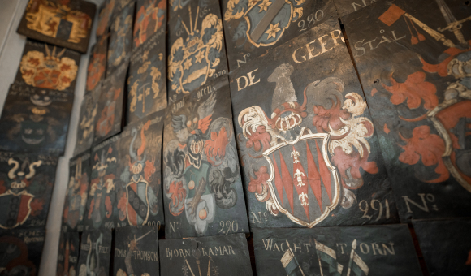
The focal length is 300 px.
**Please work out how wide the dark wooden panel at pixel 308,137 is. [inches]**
15.5

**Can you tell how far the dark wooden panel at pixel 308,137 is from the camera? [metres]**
0.859

